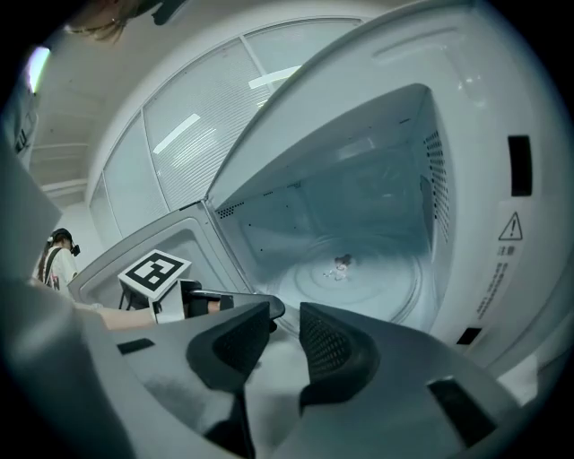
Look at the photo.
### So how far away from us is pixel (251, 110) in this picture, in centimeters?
62.7

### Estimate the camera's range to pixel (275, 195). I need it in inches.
14.8

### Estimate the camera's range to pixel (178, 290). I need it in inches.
4.3

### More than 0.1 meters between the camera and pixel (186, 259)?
yes

